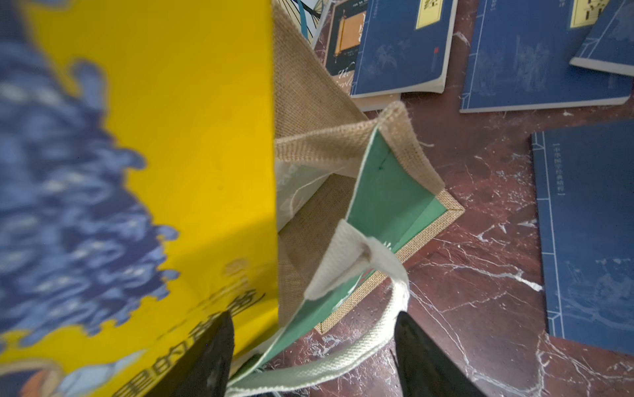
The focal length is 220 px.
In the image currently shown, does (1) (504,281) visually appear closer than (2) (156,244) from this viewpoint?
No

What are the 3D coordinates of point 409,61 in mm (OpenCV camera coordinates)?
(136, -171, 305)

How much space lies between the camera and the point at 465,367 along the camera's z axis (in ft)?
0.78

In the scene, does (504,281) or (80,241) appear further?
(504,281)

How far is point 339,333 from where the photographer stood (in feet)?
1.05

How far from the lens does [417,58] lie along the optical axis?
0.979 ft

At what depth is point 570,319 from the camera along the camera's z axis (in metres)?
0.20

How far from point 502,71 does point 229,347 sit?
1.185ft

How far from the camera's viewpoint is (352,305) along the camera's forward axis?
0.32 metres

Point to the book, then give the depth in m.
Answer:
(192, 120), 0.054 m

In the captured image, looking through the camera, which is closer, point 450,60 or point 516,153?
point 516,153

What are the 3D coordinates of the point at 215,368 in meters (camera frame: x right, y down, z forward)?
(-0.034, 0.057, 0.079)

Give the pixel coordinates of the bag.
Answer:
(308,86)

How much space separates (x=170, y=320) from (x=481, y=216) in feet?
0.99

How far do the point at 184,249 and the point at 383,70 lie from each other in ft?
1.15

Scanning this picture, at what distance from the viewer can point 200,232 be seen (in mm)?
68

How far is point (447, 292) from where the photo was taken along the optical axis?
0.26 meters

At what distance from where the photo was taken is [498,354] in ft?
0.74

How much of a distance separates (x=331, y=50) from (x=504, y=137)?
30.1cm
